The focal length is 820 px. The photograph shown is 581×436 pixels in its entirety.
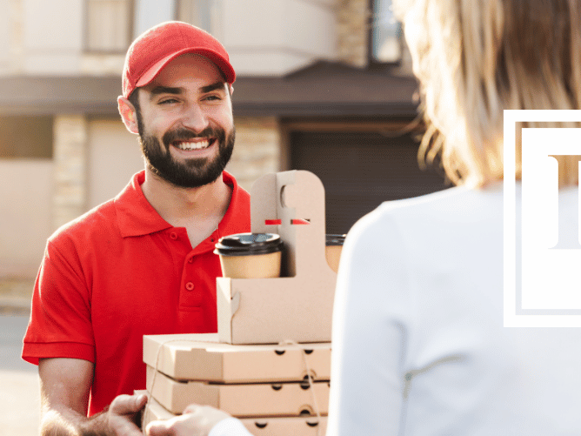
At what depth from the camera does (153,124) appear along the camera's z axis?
2664 mm

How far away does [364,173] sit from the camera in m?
16.5

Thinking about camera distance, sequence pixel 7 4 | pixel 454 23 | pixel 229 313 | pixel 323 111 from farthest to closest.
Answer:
pixel 7 4 → pixel 323 111 → pixel 229 313 → pixel 454 23

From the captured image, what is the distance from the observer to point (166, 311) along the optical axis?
2492mm

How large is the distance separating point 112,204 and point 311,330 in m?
0.95

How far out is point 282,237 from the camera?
2.22m

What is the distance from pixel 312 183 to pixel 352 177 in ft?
47.6

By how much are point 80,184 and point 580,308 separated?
16.0 m

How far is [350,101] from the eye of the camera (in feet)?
49.8

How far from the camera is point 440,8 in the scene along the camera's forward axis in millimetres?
1436

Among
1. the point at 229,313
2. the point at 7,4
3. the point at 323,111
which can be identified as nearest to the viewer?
the point at 229,313

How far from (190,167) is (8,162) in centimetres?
1622

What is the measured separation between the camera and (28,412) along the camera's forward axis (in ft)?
24.4

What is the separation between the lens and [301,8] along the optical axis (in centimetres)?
1675

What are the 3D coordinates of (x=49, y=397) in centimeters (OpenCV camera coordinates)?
(-72, 54, 242)

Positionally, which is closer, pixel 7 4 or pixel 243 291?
pixel 243 291

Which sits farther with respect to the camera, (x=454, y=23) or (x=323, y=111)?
(x=323, y=111)

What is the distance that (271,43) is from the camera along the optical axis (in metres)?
16.4

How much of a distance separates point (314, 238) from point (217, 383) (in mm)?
448

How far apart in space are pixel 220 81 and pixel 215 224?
0.48 meters

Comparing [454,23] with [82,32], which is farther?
[82,32]

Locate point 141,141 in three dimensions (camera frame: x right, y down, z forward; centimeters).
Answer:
(-50, -26, 275)

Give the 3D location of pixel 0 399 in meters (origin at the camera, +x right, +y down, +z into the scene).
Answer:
(-2.80, 1.75, 7.79)
